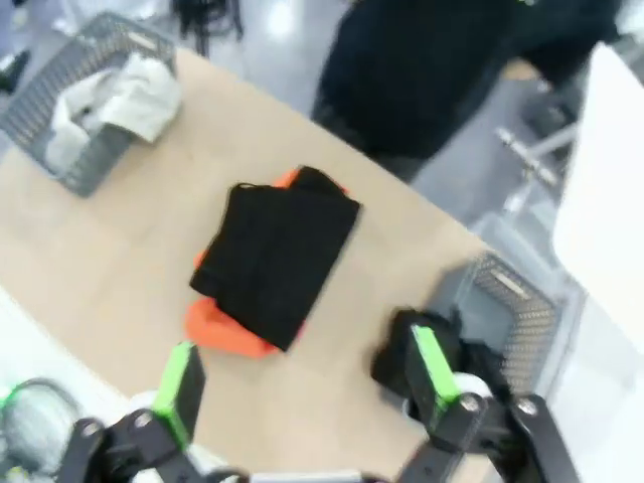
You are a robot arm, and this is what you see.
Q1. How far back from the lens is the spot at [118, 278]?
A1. 21.4 in

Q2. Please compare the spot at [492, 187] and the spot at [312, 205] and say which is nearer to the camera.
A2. The spot at [312, 205]

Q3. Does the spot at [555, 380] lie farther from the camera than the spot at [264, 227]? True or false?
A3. True

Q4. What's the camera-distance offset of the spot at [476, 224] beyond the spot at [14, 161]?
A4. 42.6 in

